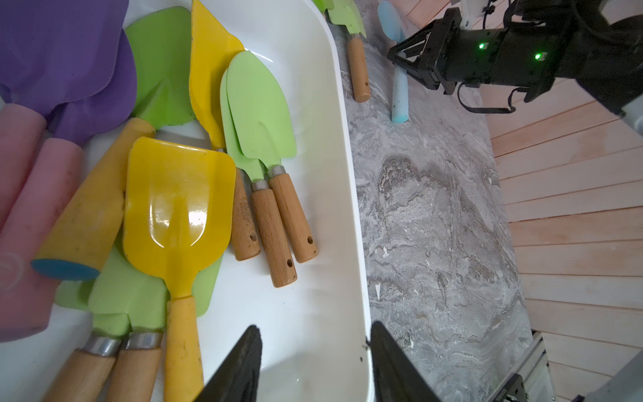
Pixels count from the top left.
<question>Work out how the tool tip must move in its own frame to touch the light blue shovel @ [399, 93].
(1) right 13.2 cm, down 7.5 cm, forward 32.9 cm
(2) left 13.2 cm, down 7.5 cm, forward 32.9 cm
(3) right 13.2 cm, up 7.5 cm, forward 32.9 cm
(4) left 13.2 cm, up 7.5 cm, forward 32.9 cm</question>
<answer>(3)</answer>
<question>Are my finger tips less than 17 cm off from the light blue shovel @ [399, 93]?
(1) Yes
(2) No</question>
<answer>(2)</answer>
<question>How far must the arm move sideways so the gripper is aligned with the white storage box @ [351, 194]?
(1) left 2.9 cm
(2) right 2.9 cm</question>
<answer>(2)</answer>
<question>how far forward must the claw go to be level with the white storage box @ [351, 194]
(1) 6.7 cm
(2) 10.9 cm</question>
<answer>(2)</answer>
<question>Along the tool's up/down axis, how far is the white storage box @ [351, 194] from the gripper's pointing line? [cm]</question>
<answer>up 1.1 cm</answer>
